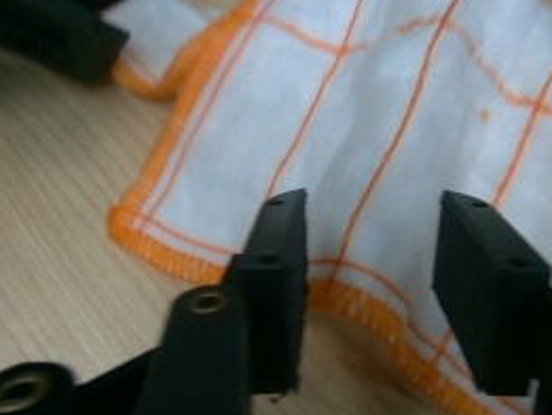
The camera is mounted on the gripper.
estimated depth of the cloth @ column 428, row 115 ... 12.8 cm
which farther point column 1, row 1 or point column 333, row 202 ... point column 1, row 1
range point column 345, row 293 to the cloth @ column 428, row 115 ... 5.6 cm
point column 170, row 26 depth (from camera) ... 17.4 cm
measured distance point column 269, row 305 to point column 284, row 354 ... 0.9 cm
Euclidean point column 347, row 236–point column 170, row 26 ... 11.0 cm
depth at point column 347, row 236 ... 11.7 cm
